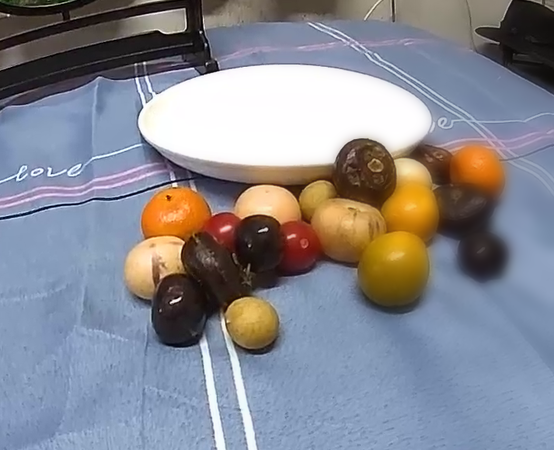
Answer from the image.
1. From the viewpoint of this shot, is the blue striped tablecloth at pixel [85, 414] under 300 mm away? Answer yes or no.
Yes.
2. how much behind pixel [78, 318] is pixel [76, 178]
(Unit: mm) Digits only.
139
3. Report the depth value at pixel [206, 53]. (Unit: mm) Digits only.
599
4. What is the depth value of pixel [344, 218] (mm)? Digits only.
274
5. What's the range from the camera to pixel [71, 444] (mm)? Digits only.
178
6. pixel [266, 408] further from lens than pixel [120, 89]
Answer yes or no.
No.
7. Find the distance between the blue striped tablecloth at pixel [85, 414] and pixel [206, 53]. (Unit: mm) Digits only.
514
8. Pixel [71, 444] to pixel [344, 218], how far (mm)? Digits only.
188
